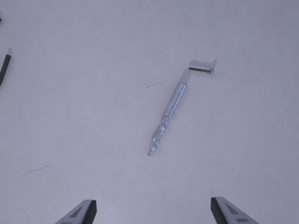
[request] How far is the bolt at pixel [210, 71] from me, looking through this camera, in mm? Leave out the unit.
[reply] 212
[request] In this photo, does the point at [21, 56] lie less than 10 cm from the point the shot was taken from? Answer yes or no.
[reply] no
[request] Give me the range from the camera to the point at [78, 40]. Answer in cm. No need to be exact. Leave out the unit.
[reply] 21
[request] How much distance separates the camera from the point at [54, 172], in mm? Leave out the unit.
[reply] 236
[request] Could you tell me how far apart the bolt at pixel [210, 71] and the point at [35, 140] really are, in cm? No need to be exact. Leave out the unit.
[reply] 21
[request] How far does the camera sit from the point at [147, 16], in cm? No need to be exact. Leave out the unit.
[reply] 21
